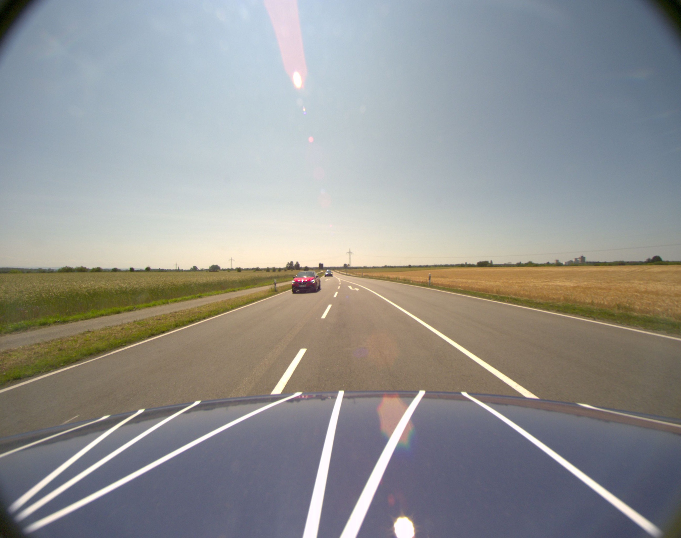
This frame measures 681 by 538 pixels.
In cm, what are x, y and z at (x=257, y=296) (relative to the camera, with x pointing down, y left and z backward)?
(171, 568, -1618)

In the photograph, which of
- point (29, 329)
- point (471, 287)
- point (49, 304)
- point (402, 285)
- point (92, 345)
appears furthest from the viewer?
point (471, 287)

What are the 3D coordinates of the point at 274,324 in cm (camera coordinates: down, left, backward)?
(170, 217, -776)

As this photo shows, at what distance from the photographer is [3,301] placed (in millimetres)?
8555

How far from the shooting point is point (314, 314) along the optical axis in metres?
9.14

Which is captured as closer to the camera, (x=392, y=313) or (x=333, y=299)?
(x=392, y=313)

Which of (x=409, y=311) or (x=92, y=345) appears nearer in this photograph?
(x=92, y=345)

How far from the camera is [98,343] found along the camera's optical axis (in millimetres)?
6008

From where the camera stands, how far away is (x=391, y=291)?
657 inches

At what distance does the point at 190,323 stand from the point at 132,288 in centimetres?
917

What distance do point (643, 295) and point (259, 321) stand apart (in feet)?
76.1

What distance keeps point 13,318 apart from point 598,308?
26761 millimetres

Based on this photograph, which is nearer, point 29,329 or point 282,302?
point 29,329

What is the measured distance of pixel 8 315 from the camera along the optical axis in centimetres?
861

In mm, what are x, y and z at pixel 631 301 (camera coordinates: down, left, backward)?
(1627, -15964, -13195)

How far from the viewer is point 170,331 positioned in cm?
727

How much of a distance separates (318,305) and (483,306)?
22.8 feet

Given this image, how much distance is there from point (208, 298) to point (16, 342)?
34.4ft

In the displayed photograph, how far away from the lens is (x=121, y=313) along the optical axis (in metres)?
11.0

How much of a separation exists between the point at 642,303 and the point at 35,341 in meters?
25.5

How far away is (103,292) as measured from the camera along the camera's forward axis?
11796 millimetres

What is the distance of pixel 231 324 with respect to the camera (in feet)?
26.4

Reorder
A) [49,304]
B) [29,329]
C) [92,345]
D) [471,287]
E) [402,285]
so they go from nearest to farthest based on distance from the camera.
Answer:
1. [92,345]
2. [29,329]
3. [49,304]
4. [402,285]
5. [471,287]
